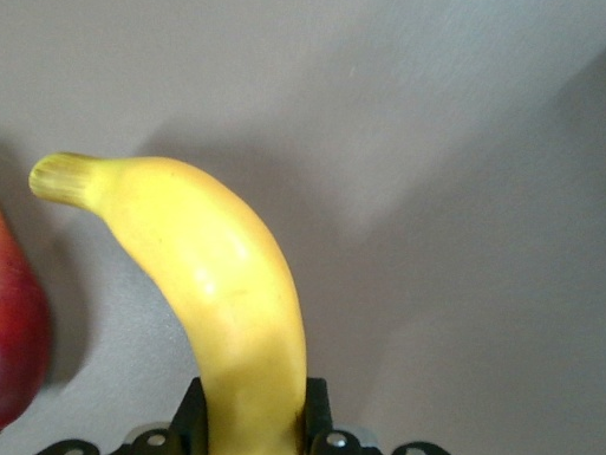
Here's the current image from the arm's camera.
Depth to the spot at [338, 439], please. 11.6 centimeters.
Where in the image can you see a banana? [217, 279]
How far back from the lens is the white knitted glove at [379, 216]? I don't see the white knitted glove anywhere in the frame.
